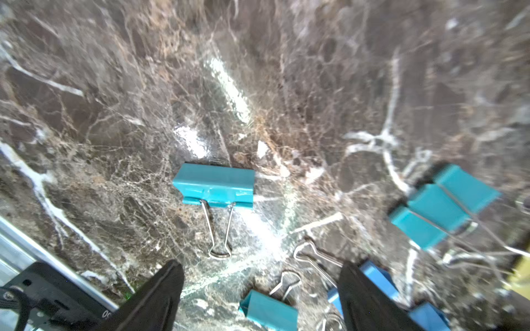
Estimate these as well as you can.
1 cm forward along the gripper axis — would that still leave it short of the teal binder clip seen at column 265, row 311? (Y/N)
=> Y.
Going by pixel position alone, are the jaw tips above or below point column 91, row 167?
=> The jaw tips appear below point column 91, row 167 in the frame.
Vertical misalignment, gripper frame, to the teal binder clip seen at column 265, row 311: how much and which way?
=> About 9.3 cm down.
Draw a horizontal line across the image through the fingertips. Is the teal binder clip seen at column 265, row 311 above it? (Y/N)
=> N.
